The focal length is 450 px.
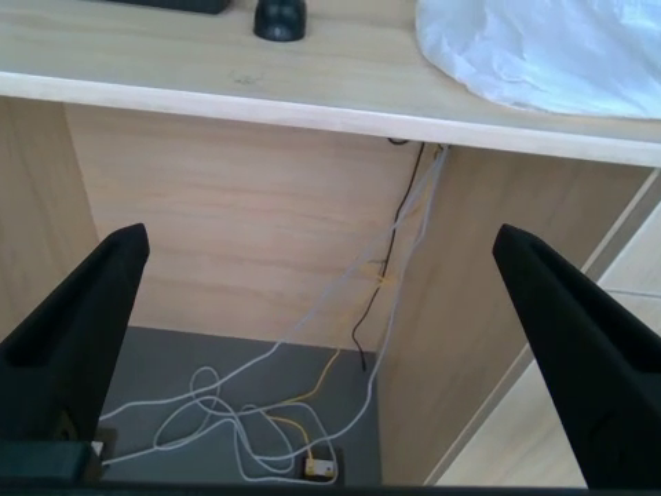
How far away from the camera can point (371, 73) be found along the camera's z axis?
15.02 inches

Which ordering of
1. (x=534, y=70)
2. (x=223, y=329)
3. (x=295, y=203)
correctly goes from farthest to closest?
(x=223, y=329), (x=295, y=203), (x=534, y=70)

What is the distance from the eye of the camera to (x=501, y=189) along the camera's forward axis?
655mm

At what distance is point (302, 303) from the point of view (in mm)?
1194

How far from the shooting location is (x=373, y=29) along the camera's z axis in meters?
0.492

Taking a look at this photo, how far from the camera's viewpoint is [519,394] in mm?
572

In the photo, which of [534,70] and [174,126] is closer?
[534,70]

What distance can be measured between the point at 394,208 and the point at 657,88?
0.650 meters

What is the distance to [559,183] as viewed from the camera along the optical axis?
1.699ft

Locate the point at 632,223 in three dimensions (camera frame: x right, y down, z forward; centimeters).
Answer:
(25.2, -2.0, 40.1)

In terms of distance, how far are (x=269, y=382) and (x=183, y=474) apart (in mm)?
308

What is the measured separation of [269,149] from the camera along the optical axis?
2.944 feet

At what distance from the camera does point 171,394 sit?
1.171 metres

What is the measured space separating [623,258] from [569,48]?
18.6cm

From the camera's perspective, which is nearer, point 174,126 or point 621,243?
point 621,243

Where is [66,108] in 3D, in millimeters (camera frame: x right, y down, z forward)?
(-508, -270, 828)

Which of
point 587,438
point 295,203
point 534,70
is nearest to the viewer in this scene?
point 587,438

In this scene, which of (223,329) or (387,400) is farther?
(223,329)

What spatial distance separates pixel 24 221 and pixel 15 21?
483mm

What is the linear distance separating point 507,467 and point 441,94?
2.003ft

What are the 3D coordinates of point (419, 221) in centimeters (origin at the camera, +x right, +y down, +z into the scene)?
(18.5, -5.7, 97.9)

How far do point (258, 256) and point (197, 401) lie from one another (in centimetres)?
42.9

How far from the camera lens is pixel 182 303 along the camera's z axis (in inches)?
47.40
